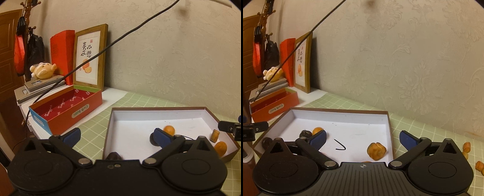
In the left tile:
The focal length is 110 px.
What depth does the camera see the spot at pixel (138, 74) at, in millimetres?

513

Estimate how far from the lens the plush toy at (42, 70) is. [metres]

0.58

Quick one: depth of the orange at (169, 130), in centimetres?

25

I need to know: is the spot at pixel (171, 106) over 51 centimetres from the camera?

no

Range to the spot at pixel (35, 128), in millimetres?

299

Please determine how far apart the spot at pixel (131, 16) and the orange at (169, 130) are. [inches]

19

